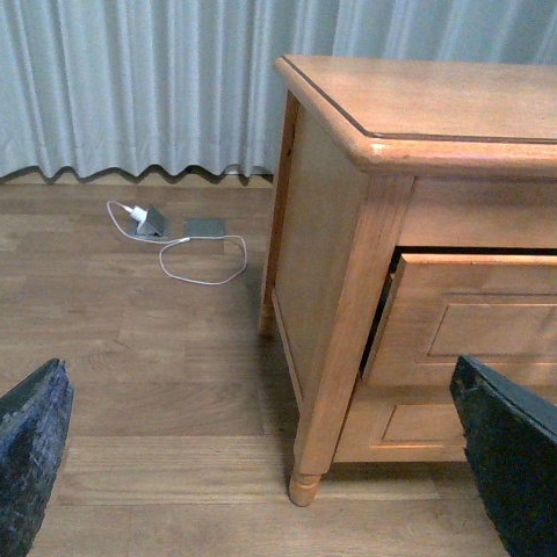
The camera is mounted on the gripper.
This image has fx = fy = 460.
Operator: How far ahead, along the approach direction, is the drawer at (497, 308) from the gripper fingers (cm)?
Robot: 28.1
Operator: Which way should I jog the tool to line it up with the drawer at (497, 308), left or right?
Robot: right
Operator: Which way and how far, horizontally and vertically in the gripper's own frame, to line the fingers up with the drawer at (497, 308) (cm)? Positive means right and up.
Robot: 25.8, -16.2
